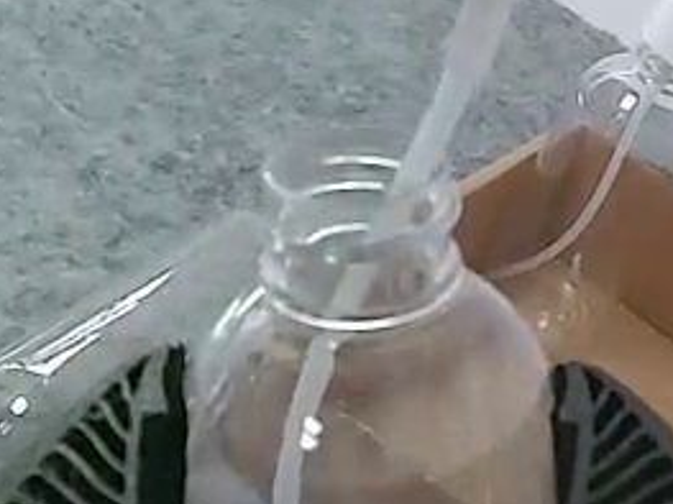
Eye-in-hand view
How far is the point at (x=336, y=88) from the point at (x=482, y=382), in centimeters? 34.1 centimeters
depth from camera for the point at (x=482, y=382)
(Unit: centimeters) 12.3 centimeters
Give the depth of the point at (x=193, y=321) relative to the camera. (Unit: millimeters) 346 millimeters
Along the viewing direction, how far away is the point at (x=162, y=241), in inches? 14.5 inches
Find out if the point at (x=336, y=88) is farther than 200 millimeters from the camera Yep
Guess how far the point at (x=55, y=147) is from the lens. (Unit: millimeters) 387 millimeters
